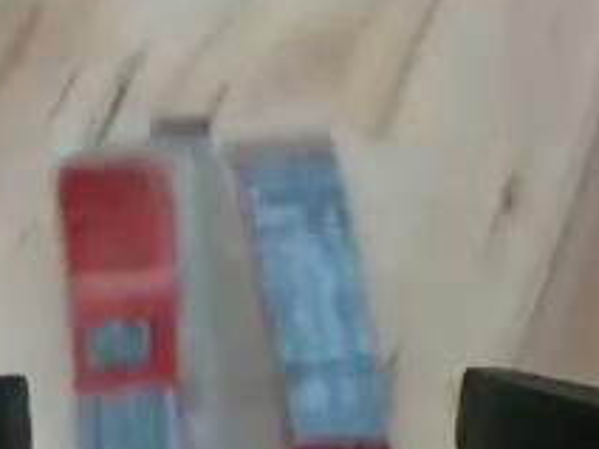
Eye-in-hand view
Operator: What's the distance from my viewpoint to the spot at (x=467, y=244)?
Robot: 37.4 cm.
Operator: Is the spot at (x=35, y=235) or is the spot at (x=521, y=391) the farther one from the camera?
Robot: The spot at (x=35, y=235).
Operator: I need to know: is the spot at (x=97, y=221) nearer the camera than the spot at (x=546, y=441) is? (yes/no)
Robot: No.
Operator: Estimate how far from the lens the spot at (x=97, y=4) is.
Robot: 39.4 cm.
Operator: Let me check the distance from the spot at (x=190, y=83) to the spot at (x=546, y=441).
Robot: 31.0 cm.
